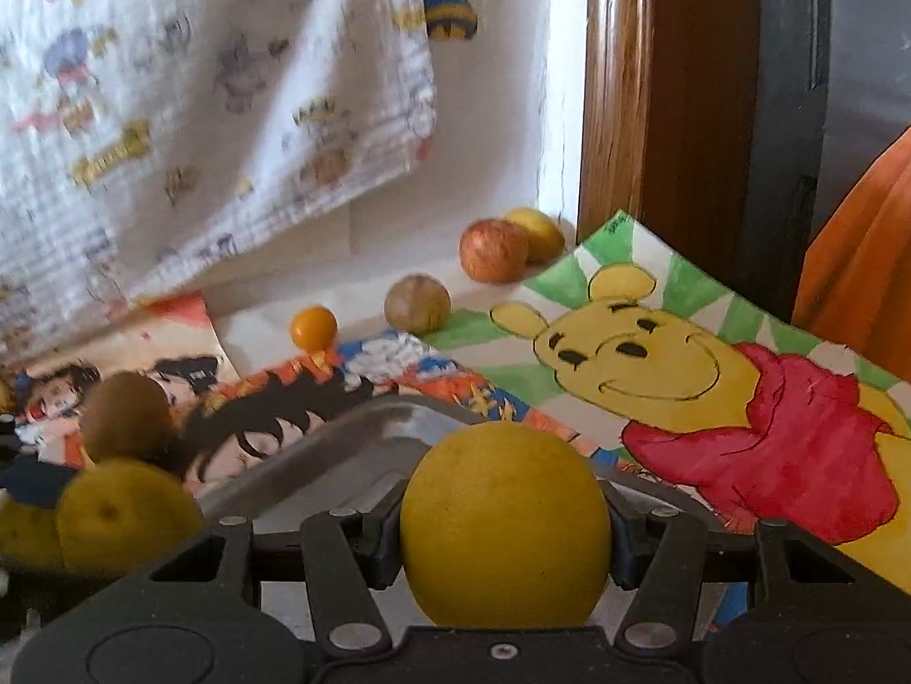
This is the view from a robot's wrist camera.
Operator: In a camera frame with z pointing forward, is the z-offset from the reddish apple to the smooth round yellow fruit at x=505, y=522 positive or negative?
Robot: Negative
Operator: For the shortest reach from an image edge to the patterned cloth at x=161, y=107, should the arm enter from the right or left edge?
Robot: Left
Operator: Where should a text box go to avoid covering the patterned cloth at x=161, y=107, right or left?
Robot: Right
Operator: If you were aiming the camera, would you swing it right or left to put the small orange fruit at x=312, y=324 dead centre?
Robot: Left
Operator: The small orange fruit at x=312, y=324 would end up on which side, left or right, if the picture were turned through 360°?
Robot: Left
